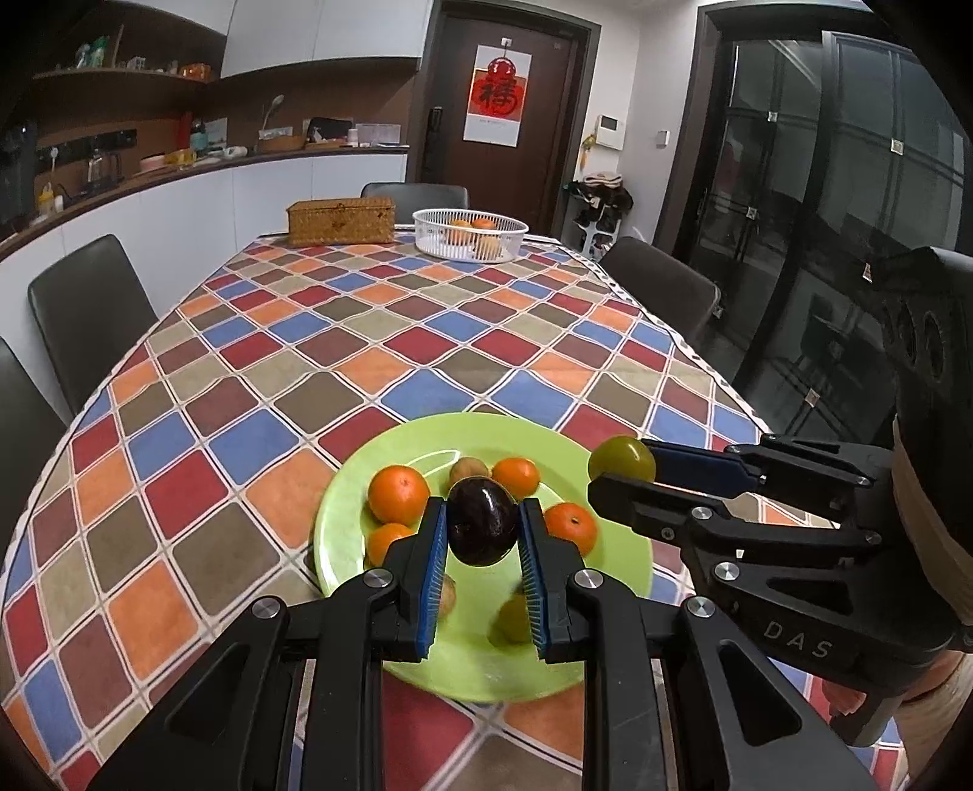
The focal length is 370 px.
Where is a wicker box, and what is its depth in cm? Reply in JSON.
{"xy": [349, 221], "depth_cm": 72.5}
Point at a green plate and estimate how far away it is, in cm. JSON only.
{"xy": [464, 665], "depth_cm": 15.9}
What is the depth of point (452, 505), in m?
0.112
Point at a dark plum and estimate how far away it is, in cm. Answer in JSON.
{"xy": [481, 512], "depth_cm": 10.9}
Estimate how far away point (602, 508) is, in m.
0.133
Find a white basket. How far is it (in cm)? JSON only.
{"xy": [474, 245], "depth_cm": 68.3}
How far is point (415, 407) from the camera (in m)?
0.339
